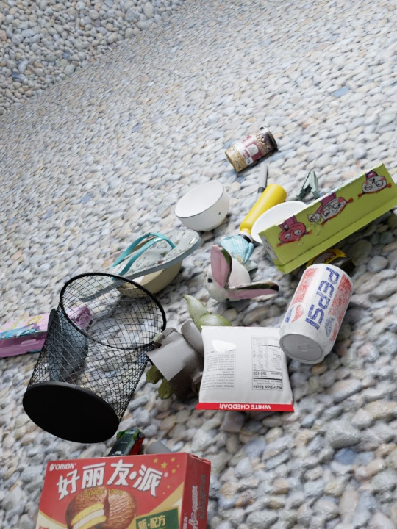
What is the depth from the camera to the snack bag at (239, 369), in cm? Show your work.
Edges: (198, 394), (292, 394)
Physical size parallel to the image plane ≈ 13.3 cm
Size in the image = 292 − 198 = 94 px
Focal length ≈ 670 px
Distance from the camera = focal length × physical size / size in the image = 670 × 13.3 / 94 = 94.8 cm
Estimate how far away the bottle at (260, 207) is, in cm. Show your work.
Edges: (282, 187), (240, 231)
Physical size parallel to the image plane ≈ 11.5 cm
Size in the image = √((282 − 240)² + (231 − 187)²) = 61 px
Distance from the camera = focal length × physical size / size in the image = 670 × 11.5 / 61 = 126.3 cm
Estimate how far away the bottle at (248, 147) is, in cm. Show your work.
Edges: (229, 162), (273, 136)
Physical size parallel to the image plane ≈ 11.2 cm
Size in the image = √((273 − 229)² + (162 − 136)²) = 51 px
Distance from the camera = focal length × physical size / size in the image = 670 × 11.2 / 51 = 147.1 cm
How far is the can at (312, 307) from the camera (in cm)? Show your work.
Edges: (333, 265), (296, 361)
Physical size parallel to the image plane ≈ 14.7 cm
Size in the image = √((333 − 296)² + (361 − 265)²) = 103 px
Distance from the camera = focal length × physical size / size in the image = 670 × 14.7 / 103 = 95.6 cm
